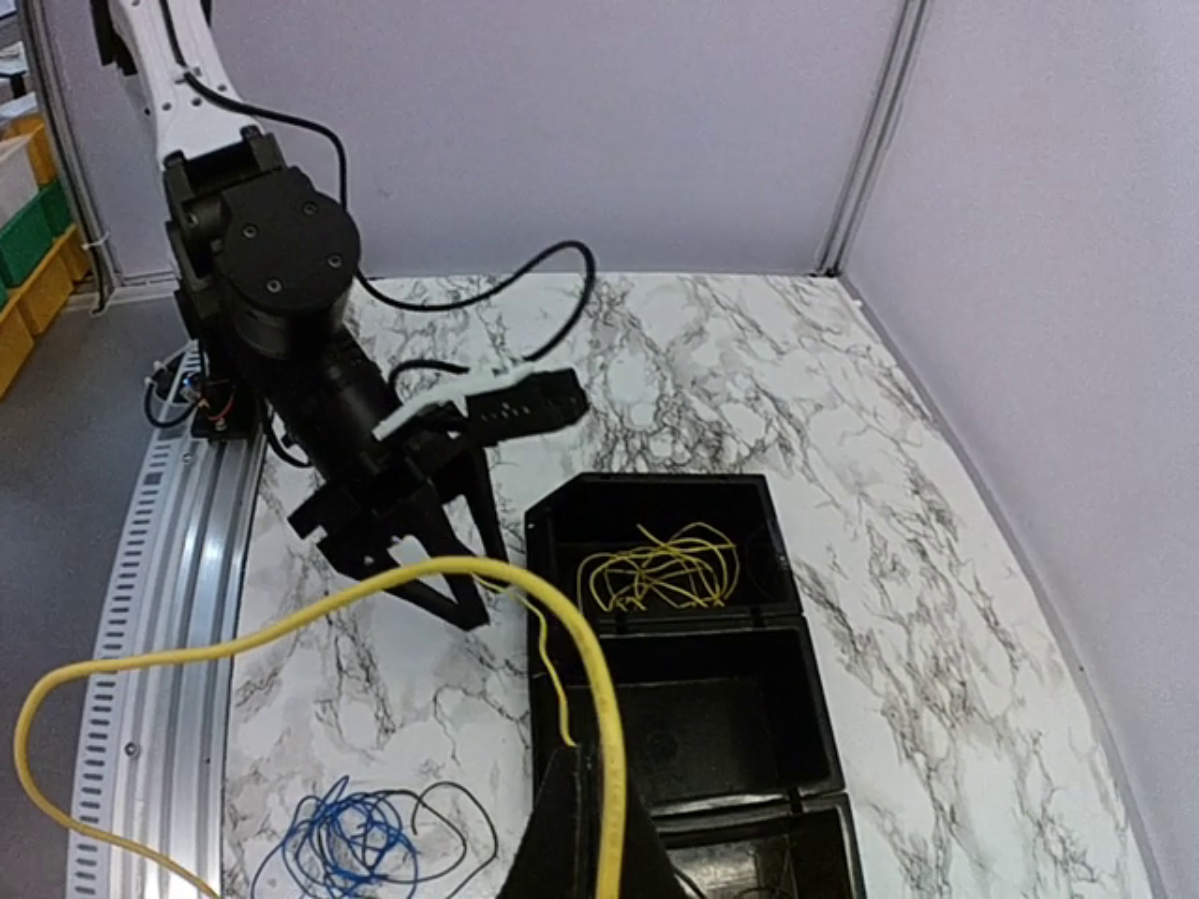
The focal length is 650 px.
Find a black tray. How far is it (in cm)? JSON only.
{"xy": [592, 514], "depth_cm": 48.6}
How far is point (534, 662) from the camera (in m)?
0.40
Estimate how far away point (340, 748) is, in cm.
38.1
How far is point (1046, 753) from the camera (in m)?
0.40
